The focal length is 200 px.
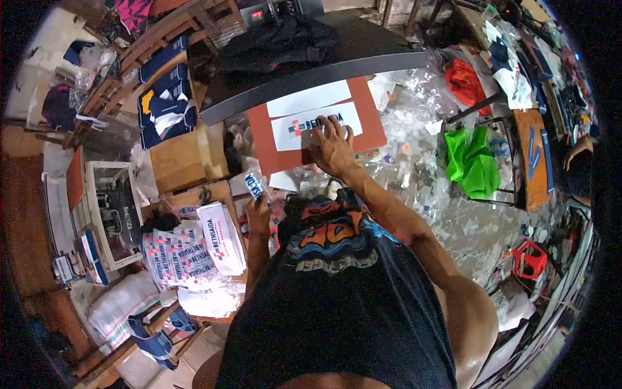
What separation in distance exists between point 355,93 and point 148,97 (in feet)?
3.54

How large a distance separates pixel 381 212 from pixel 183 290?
0.96 meters

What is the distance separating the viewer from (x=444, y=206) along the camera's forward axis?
4.181 ft

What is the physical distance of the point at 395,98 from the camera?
1.26 metres

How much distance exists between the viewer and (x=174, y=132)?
32.49 inches

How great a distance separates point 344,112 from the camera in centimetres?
54.4

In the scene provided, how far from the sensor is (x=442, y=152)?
4.215 feet

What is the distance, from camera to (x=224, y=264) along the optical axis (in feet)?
2.22

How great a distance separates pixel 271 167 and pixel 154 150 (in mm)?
809

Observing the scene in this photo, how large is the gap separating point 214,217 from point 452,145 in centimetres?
157.2

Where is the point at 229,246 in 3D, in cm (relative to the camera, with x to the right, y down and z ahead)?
(-26.0, 20.7, 66.1)

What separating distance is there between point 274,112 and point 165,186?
2.503ft

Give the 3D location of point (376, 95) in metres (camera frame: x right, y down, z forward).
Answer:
(0.567, -0.712, 1.318)

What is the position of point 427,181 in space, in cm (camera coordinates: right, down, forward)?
(95.6, -5.4, 130.0)

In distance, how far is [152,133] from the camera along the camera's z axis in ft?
2.76

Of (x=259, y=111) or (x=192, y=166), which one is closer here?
(x=259, y=111)

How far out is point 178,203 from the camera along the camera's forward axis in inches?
29.02

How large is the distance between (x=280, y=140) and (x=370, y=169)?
0.94m

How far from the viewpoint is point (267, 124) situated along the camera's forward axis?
1.865 feet
